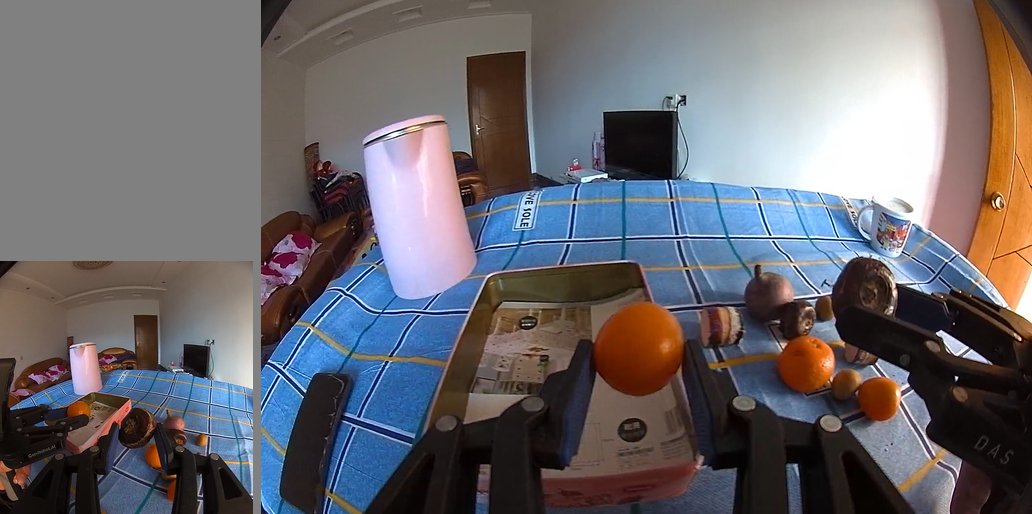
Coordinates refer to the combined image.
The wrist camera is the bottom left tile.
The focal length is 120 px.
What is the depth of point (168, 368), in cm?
240.0
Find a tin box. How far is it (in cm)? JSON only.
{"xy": [111, 398], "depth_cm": 35.8}
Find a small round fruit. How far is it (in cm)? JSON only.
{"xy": [202, 439], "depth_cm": 20.1}
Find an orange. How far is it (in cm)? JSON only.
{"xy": [78, 409], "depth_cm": 16.9}
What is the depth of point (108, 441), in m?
0.087
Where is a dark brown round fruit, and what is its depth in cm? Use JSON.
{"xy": [137, 427], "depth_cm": 10.8}
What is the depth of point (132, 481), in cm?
15.2
